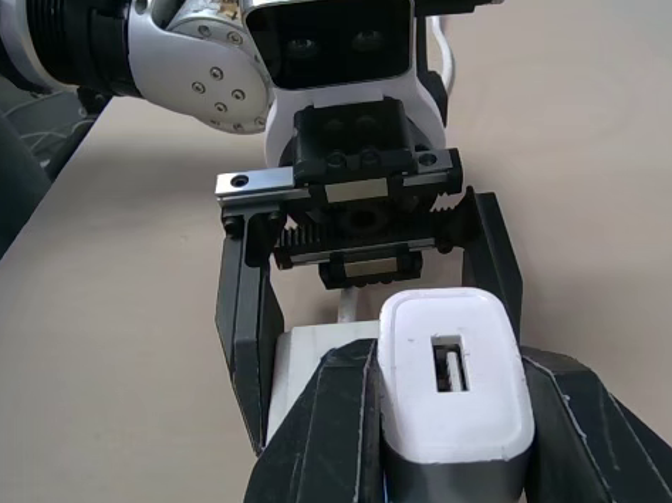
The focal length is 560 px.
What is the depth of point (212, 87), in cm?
23.6
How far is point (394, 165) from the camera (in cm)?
15.3
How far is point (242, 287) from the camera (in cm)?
14.8
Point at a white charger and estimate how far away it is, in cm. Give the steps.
Position in the image: (456, 404)
Edges: (387, 447), (531, 440)
Apparent size = √((531 − 387)² + (447 − 440)²) = 144 px
Real size ≈ 2.0 cm
Depth = focal length × real size / apparent size = 560 × 2.0 / 144 = 7.8 cm
